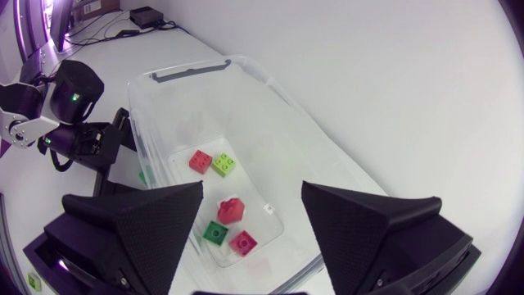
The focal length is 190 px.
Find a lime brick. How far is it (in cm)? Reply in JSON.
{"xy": [224, 164], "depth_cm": 32.7}
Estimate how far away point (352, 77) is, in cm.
36.3
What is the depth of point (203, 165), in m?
0.317
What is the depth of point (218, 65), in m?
0.258
